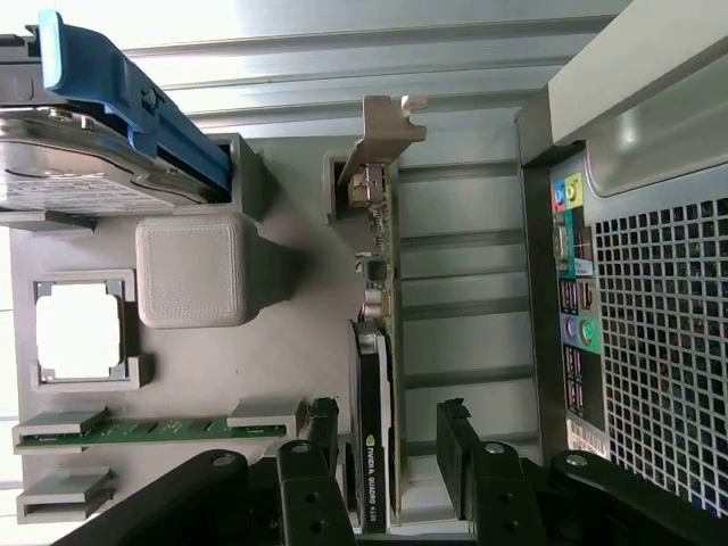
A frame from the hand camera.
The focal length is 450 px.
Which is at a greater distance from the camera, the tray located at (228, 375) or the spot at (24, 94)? I'd go with the tray located at (228, 375).
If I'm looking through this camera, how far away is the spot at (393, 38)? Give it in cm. 25.8cm.
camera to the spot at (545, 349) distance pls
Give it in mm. It's roughly 243mm from the lens.
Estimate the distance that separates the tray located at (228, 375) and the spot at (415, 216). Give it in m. It comes to 0.140m.
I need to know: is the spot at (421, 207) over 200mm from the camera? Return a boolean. True
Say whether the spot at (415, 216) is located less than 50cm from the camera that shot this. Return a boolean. True
